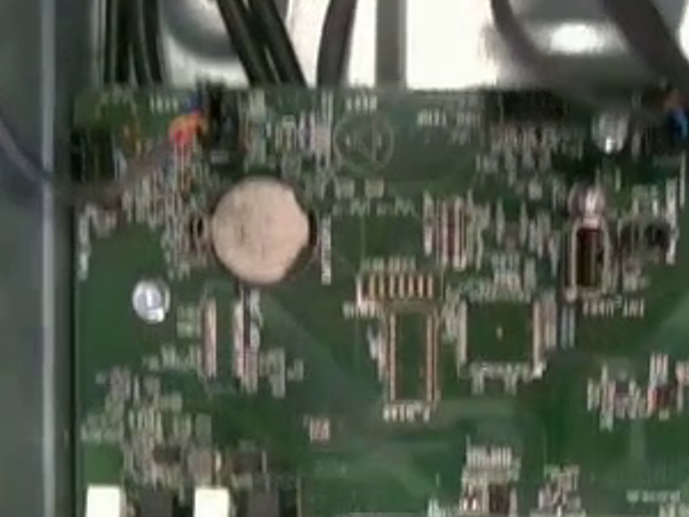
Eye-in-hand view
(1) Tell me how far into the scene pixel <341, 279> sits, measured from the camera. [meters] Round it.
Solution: 0.19 m
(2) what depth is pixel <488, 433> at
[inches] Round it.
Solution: 7 in
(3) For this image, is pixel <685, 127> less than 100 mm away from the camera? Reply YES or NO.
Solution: NO
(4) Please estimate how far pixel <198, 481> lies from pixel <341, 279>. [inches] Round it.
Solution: 2 in
